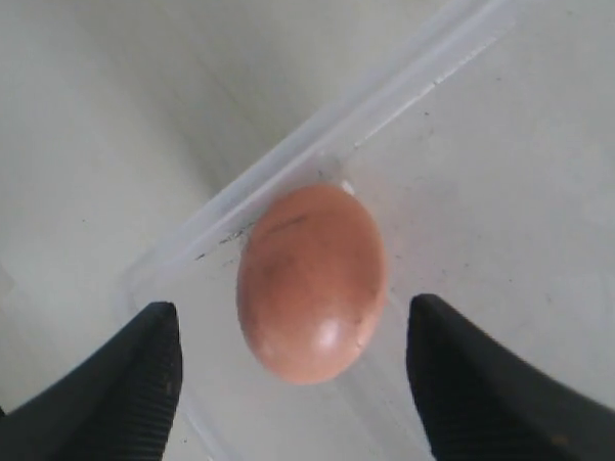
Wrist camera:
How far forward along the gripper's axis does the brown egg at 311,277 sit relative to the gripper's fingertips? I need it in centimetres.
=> 1.1 centimetres
